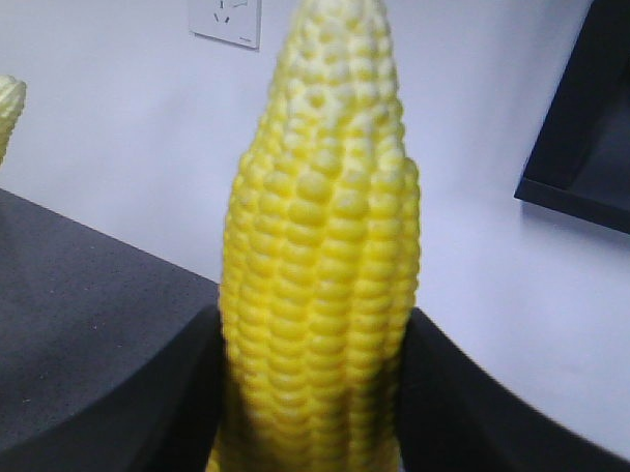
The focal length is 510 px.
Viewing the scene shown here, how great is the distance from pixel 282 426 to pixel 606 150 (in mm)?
438

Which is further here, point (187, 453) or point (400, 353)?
point (400, 353)

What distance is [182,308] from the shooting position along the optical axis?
73.5 cm

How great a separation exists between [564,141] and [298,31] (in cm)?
39.1

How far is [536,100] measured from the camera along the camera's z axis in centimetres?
47.5

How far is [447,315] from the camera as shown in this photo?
24.64 inches

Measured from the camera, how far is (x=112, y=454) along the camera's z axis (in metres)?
0.07

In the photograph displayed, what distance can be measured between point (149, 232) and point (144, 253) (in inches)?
1.78

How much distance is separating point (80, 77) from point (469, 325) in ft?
2.01

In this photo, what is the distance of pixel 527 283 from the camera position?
0.56m

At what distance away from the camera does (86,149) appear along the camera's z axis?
0.77 m

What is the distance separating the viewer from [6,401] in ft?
1.93

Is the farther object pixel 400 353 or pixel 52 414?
pixel 52 414

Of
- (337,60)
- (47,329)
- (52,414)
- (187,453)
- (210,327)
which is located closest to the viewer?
(187,453)

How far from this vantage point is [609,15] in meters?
0.37

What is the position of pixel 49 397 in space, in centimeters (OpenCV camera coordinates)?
(-30.3, 18.5, 59.9)

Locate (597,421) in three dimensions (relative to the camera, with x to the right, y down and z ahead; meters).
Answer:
(0.323, 0.213, 0.603)

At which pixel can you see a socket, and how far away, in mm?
(225, 12), 559 mm
